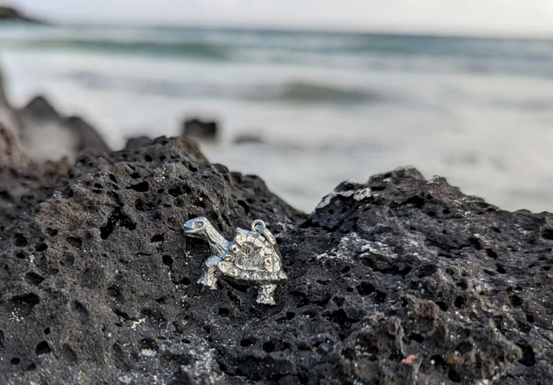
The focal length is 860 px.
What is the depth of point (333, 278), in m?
0.171
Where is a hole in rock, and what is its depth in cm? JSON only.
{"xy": [115, 223], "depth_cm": 17.7}
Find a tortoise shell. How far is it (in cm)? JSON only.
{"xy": [252, 258], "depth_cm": 17.1}
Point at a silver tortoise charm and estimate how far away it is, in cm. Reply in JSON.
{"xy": [241, 257], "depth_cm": 17.1}
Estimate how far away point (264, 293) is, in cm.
17.0
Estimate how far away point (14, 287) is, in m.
0.160
